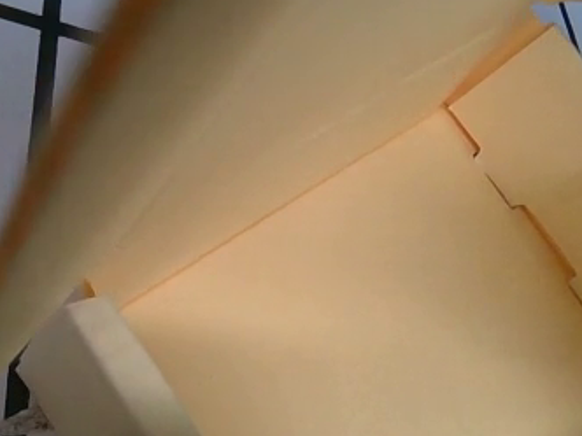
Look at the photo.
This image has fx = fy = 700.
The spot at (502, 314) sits 18.9 cm from the camera.
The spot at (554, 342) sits 19.7 cm from the camera.
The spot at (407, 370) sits 16.2 cm from the camera.
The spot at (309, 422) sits 14.1 cm from the camera.
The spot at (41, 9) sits 14.8 cm from the camera.
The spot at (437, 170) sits 19.9 cm from the camera.
